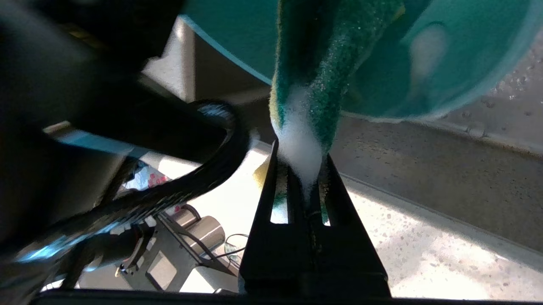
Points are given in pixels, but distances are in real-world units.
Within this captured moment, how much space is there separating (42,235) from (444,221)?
230mm

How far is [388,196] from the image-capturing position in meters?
0.222

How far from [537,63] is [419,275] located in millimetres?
236

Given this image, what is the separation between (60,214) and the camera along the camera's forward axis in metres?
0.078

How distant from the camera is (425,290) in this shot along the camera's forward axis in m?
0.217

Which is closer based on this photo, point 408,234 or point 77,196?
point 77,196

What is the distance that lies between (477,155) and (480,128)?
44 millimetres

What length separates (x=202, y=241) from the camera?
48.1 cm

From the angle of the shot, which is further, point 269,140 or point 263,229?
point 269,140

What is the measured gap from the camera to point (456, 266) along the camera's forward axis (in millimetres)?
197

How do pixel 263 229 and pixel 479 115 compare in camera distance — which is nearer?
pixel 263 229

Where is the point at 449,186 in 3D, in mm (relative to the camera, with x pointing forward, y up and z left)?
(243, -30, -161)

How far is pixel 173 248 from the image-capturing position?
18.72 inches

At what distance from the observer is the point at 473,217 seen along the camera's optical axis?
206mm

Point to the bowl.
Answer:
[446, 63]

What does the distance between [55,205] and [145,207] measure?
0.025 m

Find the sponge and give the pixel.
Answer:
[327, 63]

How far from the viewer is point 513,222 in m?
0.203

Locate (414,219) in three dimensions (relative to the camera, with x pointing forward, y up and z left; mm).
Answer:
(205, -50, -108)
